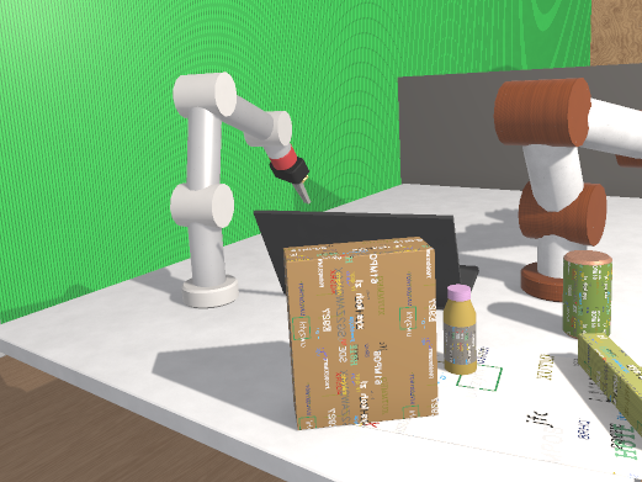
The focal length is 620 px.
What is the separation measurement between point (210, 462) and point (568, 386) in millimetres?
1363

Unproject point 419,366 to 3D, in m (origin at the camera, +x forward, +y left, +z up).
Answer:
(0.738, -0.115, -0.146)

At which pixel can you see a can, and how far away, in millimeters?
(587, 292), 910 millimeters

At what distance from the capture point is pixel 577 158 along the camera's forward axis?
1.012 m

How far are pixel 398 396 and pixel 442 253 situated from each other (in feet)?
0.996

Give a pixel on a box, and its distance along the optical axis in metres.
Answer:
(636,396), 0.700 metres

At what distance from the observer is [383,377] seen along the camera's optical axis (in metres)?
0.736

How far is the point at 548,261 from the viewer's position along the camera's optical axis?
1102mm

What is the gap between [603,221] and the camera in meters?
1.096

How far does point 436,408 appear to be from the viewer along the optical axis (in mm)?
754

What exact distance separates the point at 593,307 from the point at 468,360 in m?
0.217

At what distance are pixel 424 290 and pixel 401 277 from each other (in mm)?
32

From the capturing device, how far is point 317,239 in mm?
1042

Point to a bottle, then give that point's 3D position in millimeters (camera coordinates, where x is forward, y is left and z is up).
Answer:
[460, 332], at (835, -184, -120)

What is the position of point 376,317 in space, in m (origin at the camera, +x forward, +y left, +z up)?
(0.716, -0.063, -0.086)

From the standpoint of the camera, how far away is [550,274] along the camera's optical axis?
110.6 cm

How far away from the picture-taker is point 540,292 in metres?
1.095
